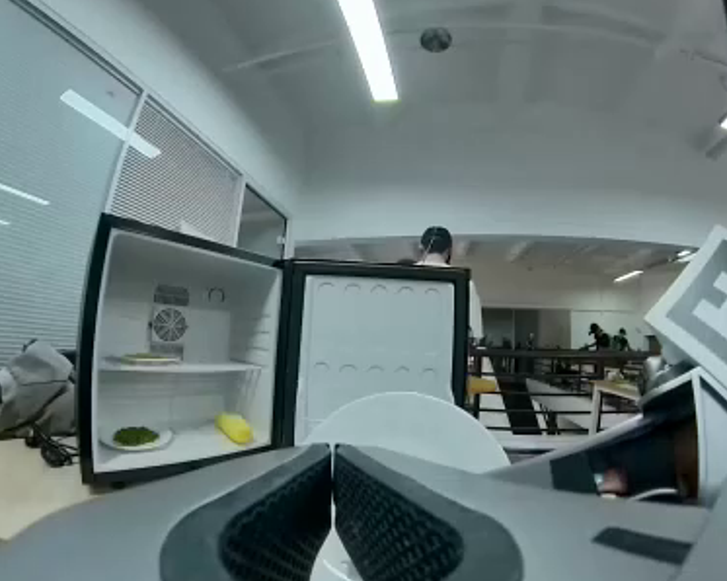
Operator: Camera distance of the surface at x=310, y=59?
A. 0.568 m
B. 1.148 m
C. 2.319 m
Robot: C
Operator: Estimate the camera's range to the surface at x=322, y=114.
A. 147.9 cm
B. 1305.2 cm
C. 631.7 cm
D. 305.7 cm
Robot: D
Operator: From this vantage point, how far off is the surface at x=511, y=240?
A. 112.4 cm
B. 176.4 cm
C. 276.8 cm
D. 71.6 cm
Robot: C
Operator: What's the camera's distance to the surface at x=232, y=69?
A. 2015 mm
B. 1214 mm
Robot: A
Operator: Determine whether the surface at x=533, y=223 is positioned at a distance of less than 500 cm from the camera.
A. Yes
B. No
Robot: A
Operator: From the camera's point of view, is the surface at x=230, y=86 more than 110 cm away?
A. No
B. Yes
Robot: B
